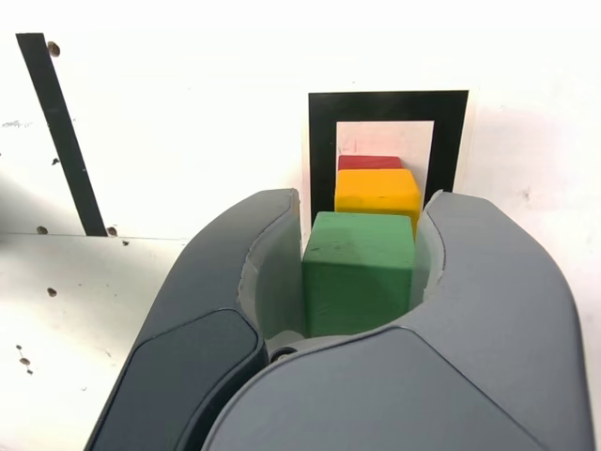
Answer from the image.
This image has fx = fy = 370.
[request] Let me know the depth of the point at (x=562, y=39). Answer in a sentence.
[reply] The distance between the lens and the point at (x=562, y=39) is 20.4cm.
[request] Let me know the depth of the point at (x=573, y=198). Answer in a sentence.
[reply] The distance between the lens and the point at (x=573, y=198) is 24.2cm.
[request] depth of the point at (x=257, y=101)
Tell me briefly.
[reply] The point at (x=257, y=101) sits 23.9cm from the camera.
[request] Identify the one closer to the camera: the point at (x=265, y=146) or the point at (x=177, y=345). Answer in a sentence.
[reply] Of the point at (x=177, y=345) and the point at (x=265, y=146), the one nearer the lens is the point at (x=177, y=345).
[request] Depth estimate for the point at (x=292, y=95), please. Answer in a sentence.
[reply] Relative to the camera, the point at (x=292, y=95) sits at a depth of 23.5cm.
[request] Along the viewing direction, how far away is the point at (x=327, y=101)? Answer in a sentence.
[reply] In camera coordinates, the point at (x=327, y=101) has a depth of 23.4cm.
